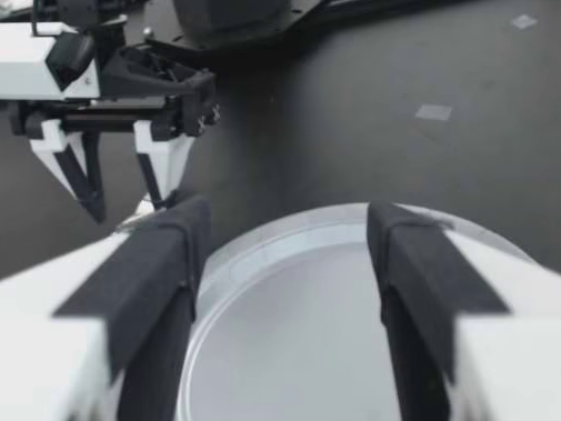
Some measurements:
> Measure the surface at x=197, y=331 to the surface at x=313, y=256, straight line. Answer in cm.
Approx. 9.5 cm
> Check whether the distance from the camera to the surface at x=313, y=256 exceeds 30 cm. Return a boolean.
True
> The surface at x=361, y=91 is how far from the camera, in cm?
Approx. 63.7 cm
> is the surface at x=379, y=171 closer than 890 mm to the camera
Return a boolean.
True
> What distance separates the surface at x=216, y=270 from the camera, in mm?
Approx. 479 mm
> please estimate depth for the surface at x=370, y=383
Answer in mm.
Approx. 396 mm
